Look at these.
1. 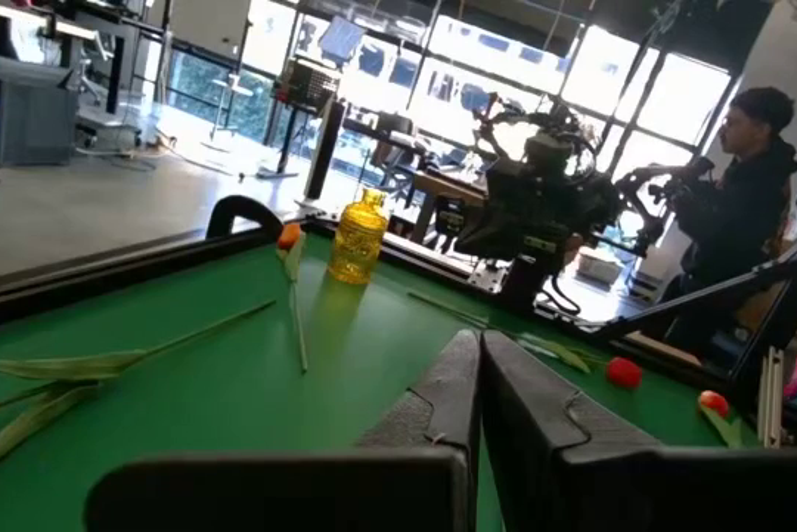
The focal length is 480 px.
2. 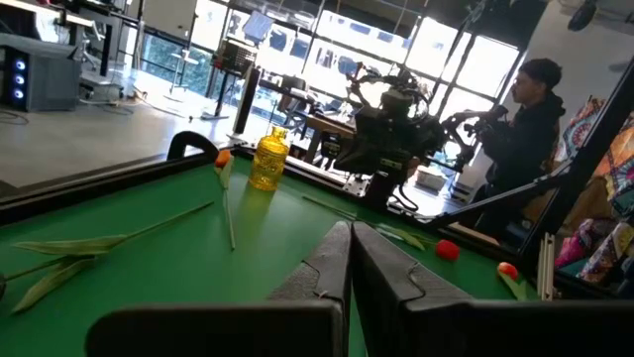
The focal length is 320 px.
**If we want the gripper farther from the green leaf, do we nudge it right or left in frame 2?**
Right

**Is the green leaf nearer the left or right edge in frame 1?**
Left

